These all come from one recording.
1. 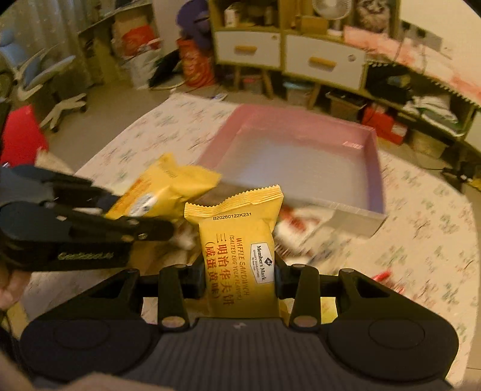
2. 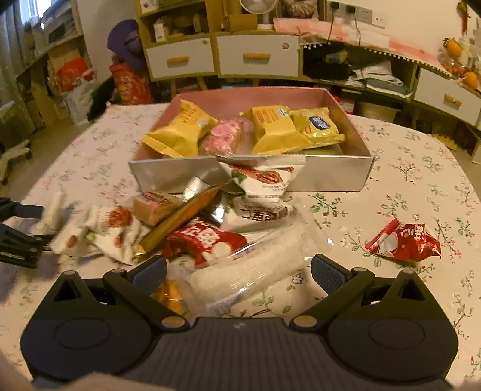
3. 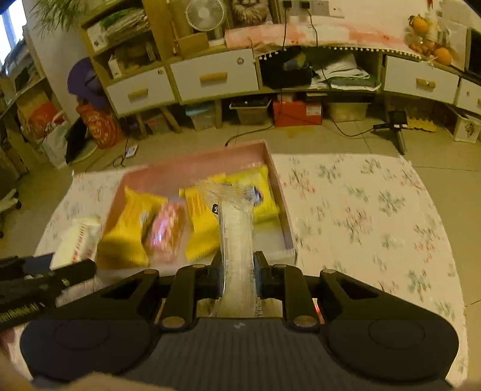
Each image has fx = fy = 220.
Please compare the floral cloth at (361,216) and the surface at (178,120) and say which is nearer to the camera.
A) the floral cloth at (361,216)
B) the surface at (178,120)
A
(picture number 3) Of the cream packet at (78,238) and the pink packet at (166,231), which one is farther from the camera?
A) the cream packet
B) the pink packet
B
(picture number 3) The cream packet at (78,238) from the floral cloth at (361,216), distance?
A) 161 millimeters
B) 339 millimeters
B
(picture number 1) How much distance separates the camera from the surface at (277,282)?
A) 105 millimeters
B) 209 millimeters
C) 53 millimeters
A
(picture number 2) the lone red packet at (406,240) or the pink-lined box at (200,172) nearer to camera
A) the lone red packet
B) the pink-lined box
A
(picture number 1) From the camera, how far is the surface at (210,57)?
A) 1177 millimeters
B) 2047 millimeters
A
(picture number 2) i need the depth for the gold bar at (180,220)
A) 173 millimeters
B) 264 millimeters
A
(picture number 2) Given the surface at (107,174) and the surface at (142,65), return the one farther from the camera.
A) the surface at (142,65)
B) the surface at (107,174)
A
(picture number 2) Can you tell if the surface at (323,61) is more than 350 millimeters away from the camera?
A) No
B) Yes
B
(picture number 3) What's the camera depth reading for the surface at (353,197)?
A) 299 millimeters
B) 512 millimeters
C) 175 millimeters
A
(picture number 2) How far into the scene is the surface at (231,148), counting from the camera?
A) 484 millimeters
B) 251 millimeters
B
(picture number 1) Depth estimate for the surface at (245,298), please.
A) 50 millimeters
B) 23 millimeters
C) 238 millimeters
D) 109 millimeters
D
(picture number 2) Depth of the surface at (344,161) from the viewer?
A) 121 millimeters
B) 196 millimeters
B
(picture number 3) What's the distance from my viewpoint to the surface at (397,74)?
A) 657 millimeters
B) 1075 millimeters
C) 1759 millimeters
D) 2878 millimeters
A
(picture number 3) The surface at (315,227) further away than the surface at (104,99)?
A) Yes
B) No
B
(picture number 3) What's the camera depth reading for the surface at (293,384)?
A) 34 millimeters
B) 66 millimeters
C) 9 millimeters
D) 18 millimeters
A
